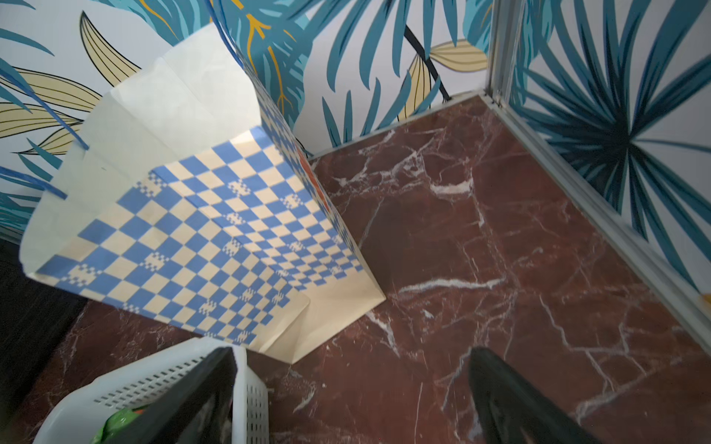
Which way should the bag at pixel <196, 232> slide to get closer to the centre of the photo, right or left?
right
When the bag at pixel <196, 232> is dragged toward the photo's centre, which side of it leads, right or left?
right
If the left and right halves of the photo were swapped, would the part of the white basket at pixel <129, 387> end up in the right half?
yes
